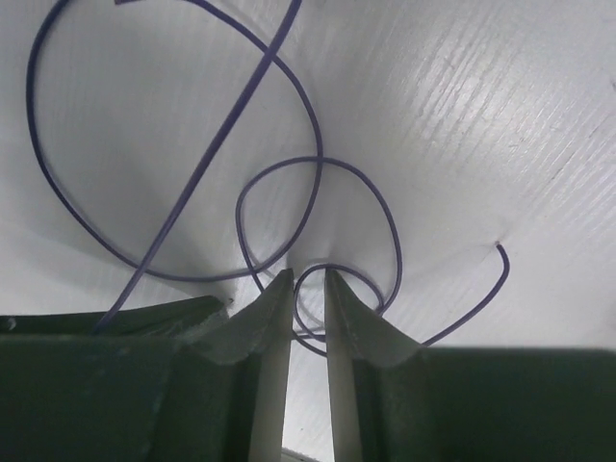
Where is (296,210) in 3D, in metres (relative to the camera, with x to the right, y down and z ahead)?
(-0.006, -0.007, 0.138)

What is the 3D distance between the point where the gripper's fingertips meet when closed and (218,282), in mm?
40

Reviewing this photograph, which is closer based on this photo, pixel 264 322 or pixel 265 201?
pixel 264 322

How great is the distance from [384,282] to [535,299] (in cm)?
5.9

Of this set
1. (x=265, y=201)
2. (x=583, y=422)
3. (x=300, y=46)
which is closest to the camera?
(x=583, y=422)

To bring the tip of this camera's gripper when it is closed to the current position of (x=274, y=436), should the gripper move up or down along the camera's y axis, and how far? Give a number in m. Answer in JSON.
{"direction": "down", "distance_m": 0.026}

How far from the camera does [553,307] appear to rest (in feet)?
0.484

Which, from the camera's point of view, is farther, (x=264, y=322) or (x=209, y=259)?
(x=209, y=259)

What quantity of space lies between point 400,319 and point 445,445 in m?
0.134

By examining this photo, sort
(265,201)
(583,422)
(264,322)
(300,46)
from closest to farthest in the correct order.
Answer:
(583,422), (264,322), (300,46), (265,201)

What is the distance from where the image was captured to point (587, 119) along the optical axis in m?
0.113

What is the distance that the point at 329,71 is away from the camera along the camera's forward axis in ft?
0.371

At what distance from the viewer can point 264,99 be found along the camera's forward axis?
0.119 meters

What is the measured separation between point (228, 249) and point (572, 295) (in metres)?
0.133

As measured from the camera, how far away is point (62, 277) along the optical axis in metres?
0.167

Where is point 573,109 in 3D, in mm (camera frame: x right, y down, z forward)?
(76, -35, 112)

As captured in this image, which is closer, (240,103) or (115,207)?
(240,103)

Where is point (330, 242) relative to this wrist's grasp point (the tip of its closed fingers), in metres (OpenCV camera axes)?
(0.008, -0.013, -0.006)

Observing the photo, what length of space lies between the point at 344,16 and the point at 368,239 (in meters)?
0.073

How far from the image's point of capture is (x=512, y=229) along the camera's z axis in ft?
0.436

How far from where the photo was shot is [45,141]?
0.134 metres

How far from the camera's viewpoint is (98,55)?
11.7 centimetres

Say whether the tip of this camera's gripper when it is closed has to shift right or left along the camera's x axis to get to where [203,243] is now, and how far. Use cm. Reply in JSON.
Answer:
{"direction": "left", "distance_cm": 4.2}

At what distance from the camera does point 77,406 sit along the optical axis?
3.1cm

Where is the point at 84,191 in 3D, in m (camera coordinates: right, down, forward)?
(-0.088, -0.014, 0.143)

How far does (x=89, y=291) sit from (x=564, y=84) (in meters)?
0.196

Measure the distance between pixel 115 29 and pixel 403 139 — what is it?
9.4 centimetres
